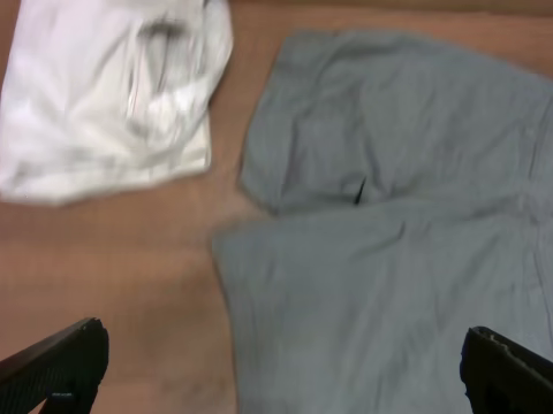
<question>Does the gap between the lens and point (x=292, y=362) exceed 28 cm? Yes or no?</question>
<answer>Yes.</answer>
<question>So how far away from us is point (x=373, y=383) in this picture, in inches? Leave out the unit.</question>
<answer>18.2</answer>
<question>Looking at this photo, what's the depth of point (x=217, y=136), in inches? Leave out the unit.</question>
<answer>20.5</answer>
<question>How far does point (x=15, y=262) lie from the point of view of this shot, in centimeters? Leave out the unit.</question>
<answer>47.9</answer>
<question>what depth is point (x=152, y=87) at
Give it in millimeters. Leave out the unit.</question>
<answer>466</answer>
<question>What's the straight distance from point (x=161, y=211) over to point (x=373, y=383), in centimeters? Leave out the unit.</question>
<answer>35.0</answer>
